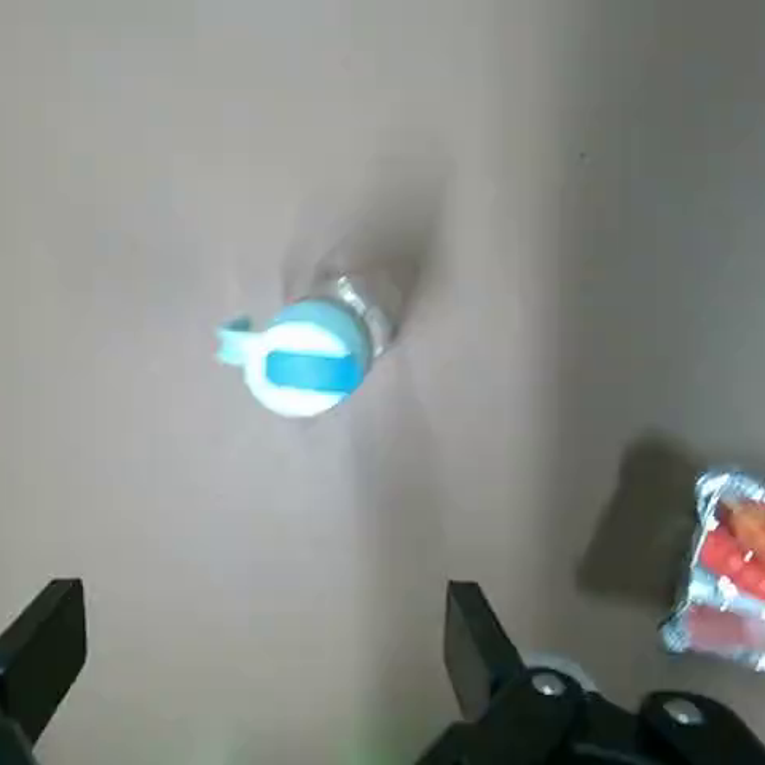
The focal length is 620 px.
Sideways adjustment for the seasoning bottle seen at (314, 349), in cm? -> right: 1.2 cm
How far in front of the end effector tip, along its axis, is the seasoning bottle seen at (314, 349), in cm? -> 19.2 cm
